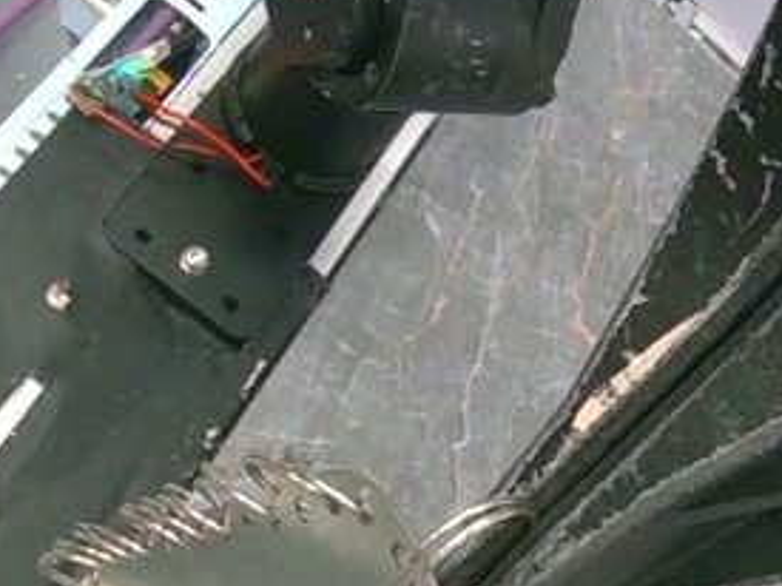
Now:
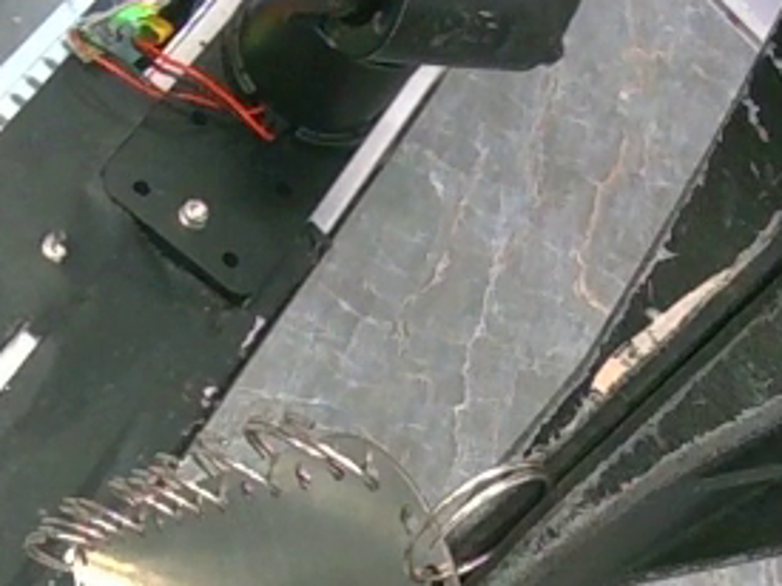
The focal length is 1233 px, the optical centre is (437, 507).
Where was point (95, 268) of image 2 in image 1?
[98, 315]
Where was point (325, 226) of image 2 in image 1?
[324, 269]
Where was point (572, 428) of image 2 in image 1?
[555, 465]
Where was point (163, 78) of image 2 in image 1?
[163, 129]
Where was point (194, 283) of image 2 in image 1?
[196, 327]
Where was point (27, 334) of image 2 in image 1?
[32, 380]
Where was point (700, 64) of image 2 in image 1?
[691, 102]
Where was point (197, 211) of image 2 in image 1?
[198, 258]
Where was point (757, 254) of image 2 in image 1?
[727, 298]
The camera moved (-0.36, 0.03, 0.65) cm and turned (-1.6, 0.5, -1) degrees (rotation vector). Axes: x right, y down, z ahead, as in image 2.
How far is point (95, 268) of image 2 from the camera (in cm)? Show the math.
Same point in image 1: (98, 315)
Lens distortion: small
Corrected for the turn = (98, 315) rotated by (1.6, -0.5, 1) degrees = (88, 273)
Shift in x = 88 - 95 = -7 px, too small to triangulate
Depth by eye: about 43.2 cm
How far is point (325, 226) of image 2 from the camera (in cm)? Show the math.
Same point in image 1: (324, 269)
Lens distortion: small
Corrected for the turn = (324, 269) rotated by (1.6, -0.5, 1) degrees = (317, 231)
Shift in x = 317 - 325 = -8 px, too small to triangulate
Depth by eye: about 48.9 cm
